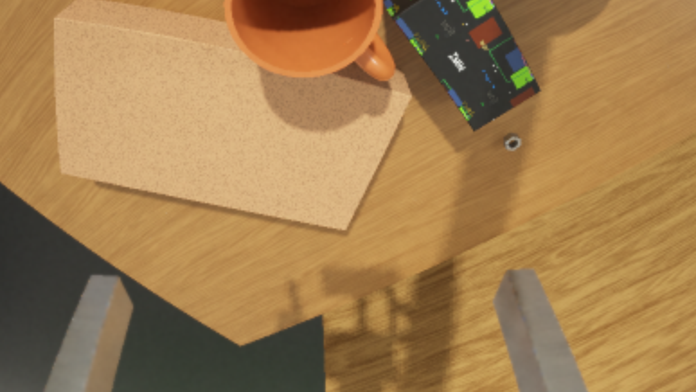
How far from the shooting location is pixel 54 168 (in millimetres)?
343

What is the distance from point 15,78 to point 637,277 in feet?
2.334

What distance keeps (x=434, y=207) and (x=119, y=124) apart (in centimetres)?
27.2

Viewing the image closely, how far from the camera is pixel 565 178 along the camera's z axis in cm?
39.8

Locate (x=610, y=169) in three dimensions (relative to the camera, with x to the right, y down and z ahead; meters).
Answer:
(0.254, -0.026, 0.395)

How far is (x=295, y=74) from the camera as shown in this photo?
0.673ft

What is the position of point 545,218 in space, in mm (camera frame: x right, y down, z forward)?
(305, 33, 664)

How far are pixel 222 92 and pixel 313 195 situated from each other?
10.4 centimetres

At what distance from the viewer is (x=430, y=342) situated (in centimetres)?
64.8

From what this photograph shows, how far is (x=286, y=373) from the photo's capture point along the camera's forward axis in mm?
2056

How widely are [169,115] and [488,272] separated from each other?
1.756 feet

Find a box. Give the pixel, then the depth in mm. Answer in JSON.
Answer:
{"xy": [463, 38], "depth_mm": 256}

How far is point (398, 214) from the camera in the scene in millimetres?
413

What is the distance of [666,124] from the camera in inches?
14.22

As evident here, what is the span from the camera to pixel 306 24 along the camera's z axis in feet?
0.821
